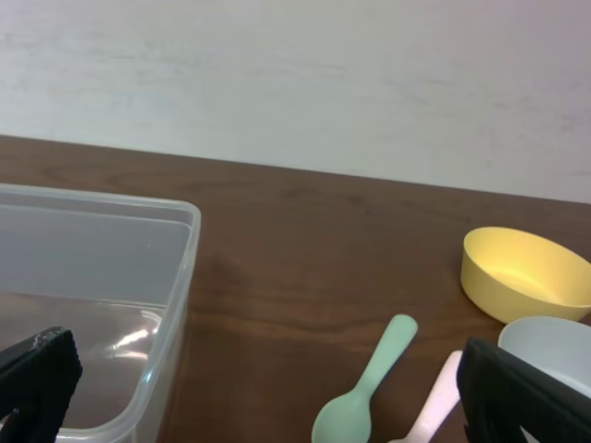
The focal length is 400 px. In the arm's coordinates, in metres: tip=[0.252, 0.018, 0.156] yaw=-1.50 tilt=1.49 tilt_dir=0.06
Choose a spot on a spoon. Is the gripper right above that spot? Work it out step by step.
Spoon: at (366, 382)
Spot straight below the gripper: below the picture
Gap right in the picture ≈ 0.081 m
Gap up in the picture ≈ 0.130 m
Picture right, in the arm's axes = (cos(yaw), sin(yaw)) = (cos(-1.50), sin(-1.50)) = (0.071, -0.997)
Picture up, in the arm's axes = (-sin(yaw), cos(yaw)) = (0.997, 0.071)
Move = gap right × picture right + gap up × picture up = 0.081 × (0.071, -0.997) + 0.130 × (0.997, 0.071) = (0.135, -0.072) m
New position = tip + move = (0.252, 0.018) + (0.135, -0.072) = (0.387, -0.054) m
Length of the move = √(0.135² + (-0.072)²) = 0.153 m
Lined up (within 0.02 m)? 0.153 ≥ 0.02, so no
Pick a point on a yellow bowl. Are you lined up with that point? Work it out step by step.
Yellow bowl: at (532, 273)
Spot straight below the gripper: below the picture
Gap right in the picture ≈ 0.287 m
Gap up in the picture ≈ 0.268 m
Picture right, in the arm's axes = (cos(yaw), sin(yaw)) = (cos(-1.50), sin(-1.50)) = (0.071, -0.997)
Picture up, in the arm's axes = (-sin(yaw), cos(yaw)) = (0.997, 0.071)
Move = gap right × picture right + gap up × picture up = 0.287 × (0.071, -0.997) + 0.268 × (0.997, 0.071) = (0.288, -0.267) m
New position = tip + move = (0.252, 0.018) + (0.288, -0.267) = (0.540, -0.249) m
Length of the move = √(0.288² + (-0.267)²) = 0.393 m
Lined up (within 0.02 m)? 0.393 ≥ 0.02, so no
